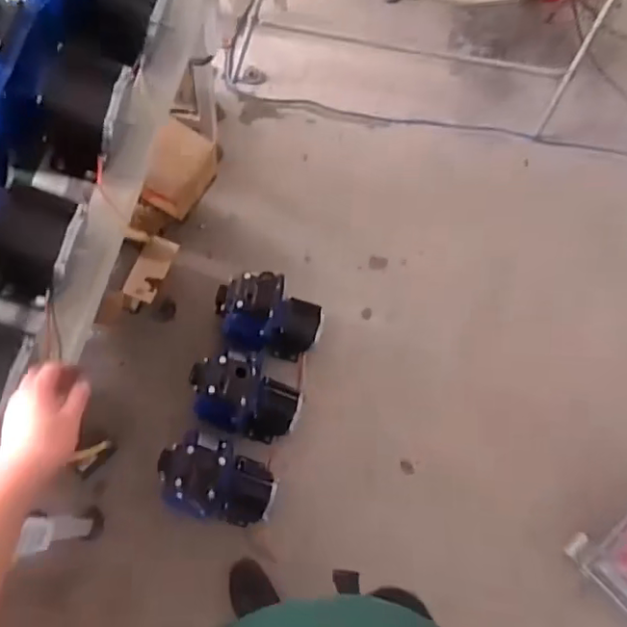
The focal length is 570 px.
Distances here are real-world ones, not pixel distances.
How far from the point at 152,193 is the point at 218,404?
561 mm

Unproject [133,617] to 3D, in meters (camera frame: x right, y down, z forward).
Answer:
(-0.475, 0.800, 1.387)

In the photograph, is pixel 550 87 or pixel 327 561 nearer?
pixel 327 561

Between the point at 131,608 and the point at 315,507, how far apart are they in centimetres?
55.3

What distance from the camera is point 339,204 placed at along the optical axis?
5.917 ft

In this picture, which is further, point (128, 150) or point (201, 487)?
point (201, 487)

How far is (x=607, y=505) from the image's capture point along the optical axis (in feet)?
5.043

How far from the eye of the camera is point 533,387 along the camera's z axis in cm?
168.9

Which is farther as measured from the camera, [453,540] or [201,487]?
[453,540]

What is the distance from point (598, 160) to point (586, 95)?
0.247 meters

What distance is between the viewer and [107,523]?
141.7cm

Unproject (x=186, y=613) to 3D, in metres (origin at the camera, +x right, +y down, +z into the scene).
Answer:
(-0.336, 0.787, 1.403)

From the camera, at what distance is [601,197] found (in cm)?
193.4

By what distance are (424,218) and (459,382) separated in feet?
1.713

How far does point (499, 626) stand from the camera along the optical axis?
56.64 inches

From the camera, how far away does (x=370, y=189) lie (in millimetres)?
1837

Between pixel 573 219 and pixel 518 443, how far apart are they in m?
0.761

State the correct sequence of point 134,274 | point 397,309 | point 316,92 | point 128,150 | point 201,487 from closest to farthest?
point 128,150 < point 201,487 < point 134,274 < point 397,309 < point 316,92

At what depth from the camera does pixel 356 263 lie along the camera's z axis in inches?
68.31

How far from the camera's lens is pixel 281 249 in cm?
168.9

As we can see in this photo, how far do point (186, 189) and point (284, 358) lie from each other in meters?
0.535

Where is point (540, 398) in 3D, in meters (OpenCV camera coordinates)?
(0.614, 0.242, 1.667)

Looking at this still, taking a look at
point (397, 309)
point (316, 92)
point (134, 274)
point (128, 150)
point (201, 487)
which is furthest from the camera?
point (316, 92)
